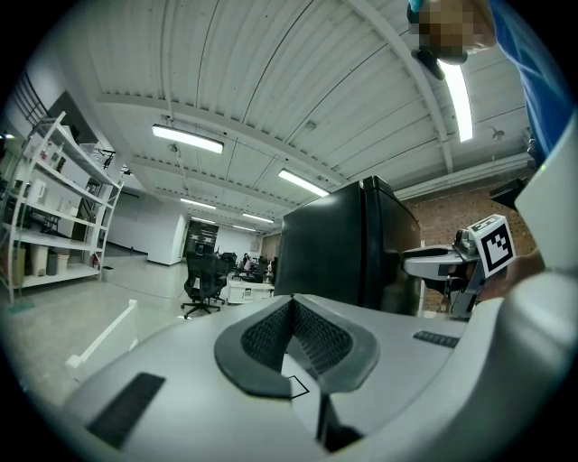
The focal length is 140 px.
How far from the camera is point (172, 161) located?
8.363 ft

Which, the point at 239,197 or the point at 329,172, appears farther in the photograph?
the point at 239,197

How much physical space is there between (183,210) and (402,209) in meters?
6.409

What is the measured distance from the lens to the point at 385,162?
2.030 m

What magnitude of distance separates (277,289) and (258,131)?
222.5 cm

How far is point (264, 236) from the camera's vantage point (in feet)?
17.424

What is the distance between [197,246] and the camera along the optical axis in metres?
1.793

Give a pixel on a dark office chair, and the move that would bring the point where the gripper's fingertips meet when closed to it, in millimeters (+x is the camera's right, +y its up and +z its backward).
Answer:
(203, 280), offset (-1319, -725, -1690)

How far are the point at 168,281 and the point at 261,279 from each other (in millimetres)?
2568

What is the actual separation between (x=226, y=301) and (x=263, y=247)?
9.573 ft

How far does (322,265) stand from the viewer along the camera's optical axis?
308 millimetres

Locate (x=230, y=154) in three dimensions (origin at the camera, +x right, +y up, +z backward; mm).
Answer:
(-1171, 1464, -2377)

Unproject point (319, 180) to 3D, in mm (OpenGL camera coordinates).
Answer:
(654, 1092, -2971)

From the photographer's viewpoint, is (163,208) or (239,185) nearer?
(239,185)

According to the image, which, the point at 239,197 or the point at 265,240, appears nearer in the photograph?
the point at 239,197

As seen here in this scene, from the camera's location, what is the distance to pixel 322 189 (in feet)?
8.436

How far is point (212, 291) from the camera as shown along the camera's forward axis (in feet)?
5.986

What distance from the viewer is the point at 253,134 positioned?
1.768 m
